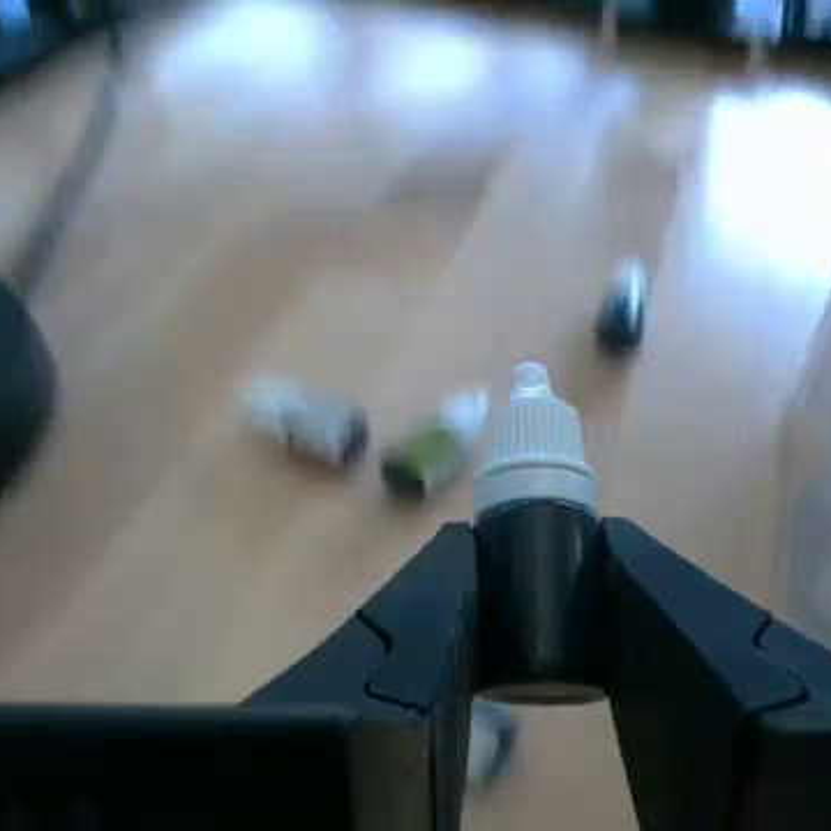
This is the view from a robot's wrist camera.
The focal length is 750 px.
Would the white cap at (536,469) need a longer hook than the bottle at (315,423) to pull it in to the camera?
No

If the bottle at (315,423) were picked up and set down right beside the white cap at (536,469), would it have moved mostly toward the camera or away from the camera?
Toward the camera

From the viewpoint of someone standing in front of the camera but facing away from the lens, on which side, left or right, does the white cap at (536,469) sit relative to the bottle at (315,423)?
Right

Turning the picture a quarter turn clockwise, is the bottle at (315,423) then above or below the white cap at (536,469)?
Above

